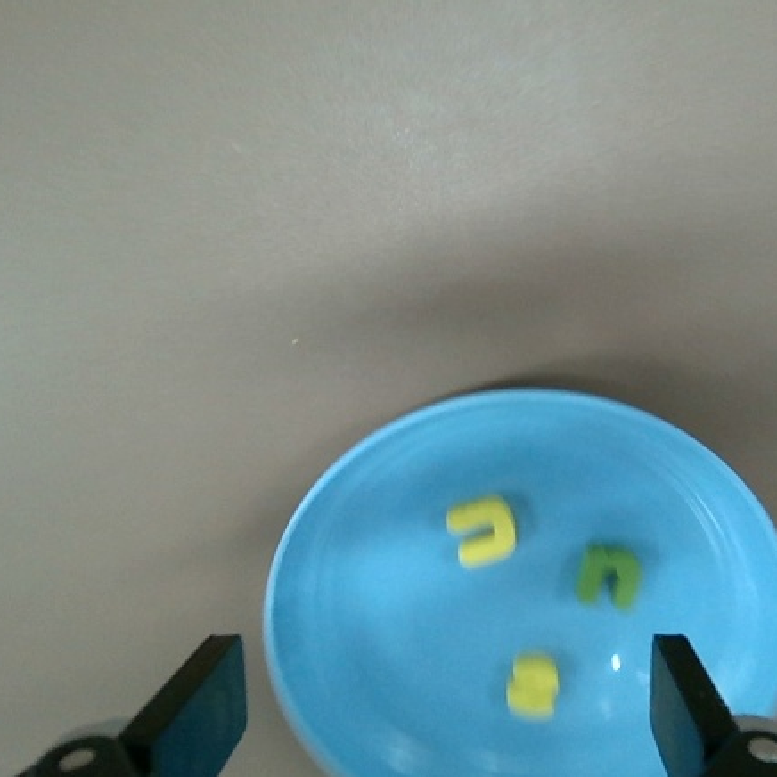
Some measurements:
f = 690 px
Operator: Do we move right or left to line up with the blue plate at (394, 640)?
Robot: left
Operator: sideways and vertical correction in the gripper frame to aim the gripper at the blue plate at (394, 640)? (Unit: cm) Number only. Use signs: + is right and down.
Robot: -3.0, 4.9
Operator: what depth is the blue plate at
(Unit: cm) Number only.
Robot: 27.7
